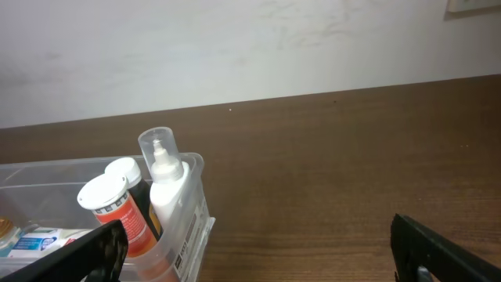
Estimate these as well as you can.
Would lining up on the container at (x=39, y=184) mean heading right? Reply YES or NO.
NO
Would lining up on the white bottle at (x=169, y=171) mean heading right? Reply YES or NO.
NO
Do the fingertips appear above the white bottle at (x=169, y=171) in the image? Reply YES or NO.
NO.
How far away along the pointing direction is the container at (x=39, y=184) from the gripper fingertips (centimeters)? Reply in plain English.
Along the tool axis, the container at (x=39, y=184) sits beyond the tool tip by 19.4 cm.
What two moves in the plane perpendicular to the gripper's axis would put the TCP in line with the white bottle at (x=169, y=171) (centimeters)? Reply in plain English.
In the gripper's own frame, pointing the fingers straight at the white bottle at (x=169, y=171) calls for a shift of 7.0 cm left and 4.6 cm down.
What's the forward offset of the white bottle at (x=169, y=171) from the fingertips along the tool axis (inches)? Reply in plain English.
The remaining forward travel before the fingers are even with the white bottle at (x=169, y=171) is 4.7 in.
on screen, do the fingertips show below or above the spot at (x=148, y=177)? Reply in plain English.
The fingertips appear below the spot at (x=148, y=177) in the picture.
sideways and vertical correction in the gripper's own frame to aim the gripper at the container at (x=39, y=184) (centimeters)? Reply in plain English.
Aligning the claw with the container at (x=39, y=184) in the gripper's frame takes 26.7 cm left and 11.3 cm down.
